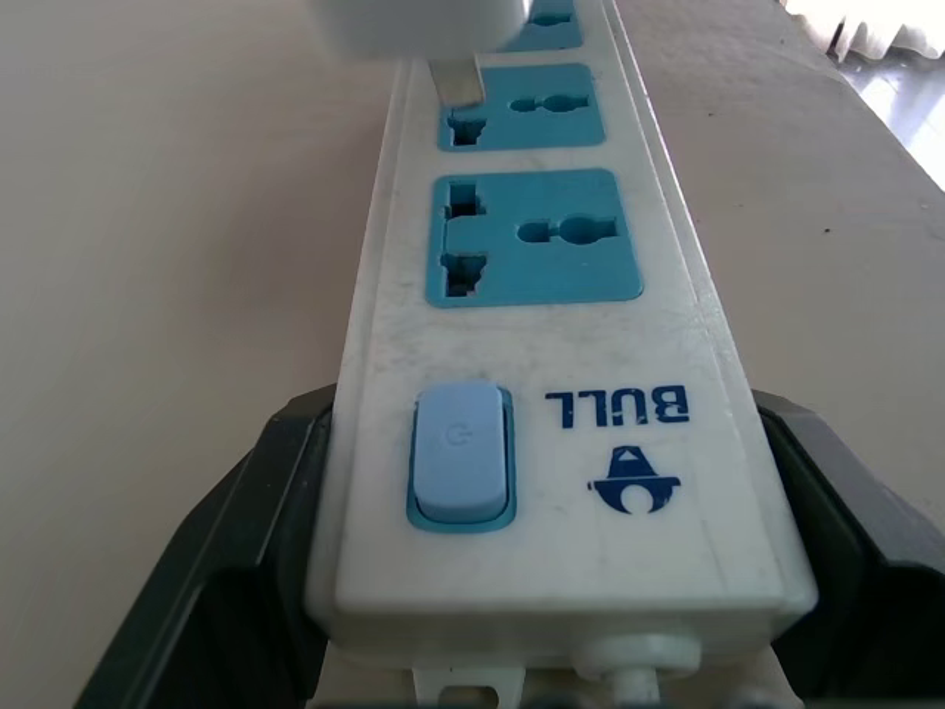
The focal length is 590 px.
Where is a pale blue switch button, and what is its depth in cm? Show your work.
Pixel: (458, 455)
Edge pixels: (458, 381), (458, 525)
Span in pixels = 525 − 381 = 144 px
Actual span ≈ 1.8 cm
Depth = focal length × actual span / span in pixels = 590 × 1.8 / 144 = 7.4 cm
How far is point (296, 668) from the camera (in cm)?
6.6
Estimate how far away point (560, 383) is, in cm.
7.7
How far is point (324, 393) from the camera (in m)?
0.09
